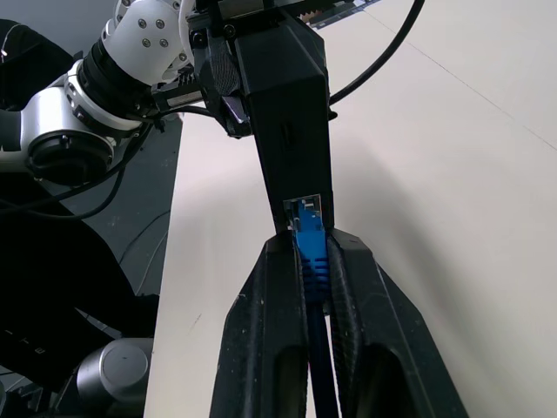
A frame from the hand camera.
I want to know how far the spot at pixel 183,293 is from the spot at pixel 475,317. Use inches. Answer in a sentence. The spot at pixel 183,293 and the spot at pixel 475,317 sit about 9.6 in from each other.
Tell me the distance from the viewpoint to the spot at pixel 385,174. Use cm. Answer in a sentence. In camera coordinates, the spot at pixel 385,174 has a depth of 32.9 cm.
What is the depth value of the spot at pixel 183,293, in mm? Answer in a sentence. The spot at pixel 183,293 lies at roughly 330 mm from the camera.
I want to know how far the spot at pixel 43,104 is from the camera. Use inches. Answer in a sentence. From where the picture was taken, the spot at pixel 43,104 is about 10.4 in away.
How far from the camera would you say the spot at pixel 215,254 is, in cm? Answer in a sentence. The range from the camera to the spot at pixel 215,254 is 34.4 cm.
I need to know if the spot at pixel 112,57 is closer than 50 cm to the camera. Yes
